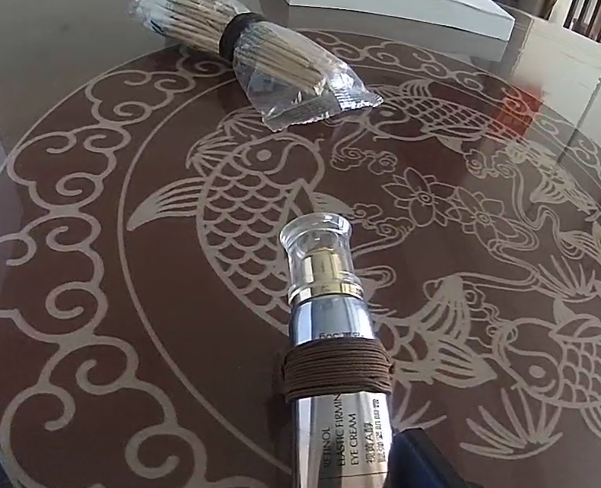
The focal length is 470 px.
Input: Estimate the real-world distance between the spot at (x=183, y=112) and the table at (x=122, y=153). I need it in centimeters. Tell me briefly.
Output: Just about 3.9cm.
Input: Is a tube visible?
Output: Yep
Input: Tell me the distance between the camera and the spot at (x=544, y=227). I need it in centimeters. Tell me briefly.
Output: Its depth is about 20.1cm.
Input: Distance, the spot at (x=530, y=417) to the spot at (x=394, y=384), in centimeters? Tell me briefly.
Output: Just about 5.3cm.
